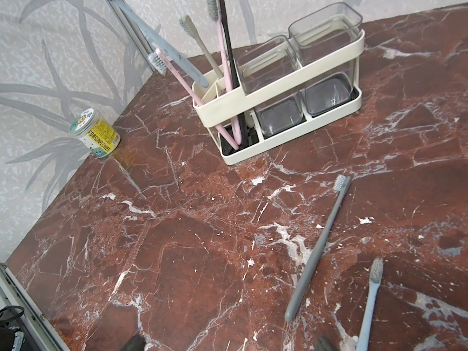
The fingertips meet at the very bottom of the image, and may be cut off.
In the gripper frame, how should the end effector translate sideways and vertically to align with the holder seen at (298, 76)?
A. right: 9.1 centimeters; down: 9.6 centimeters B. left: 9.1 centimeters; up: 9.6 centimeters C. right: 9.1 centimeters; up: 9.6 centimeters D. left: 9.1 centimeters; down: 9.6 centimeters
C
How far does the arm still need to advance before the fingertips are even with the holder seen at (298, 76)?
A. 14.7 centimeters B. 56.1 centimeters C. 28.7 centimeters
C
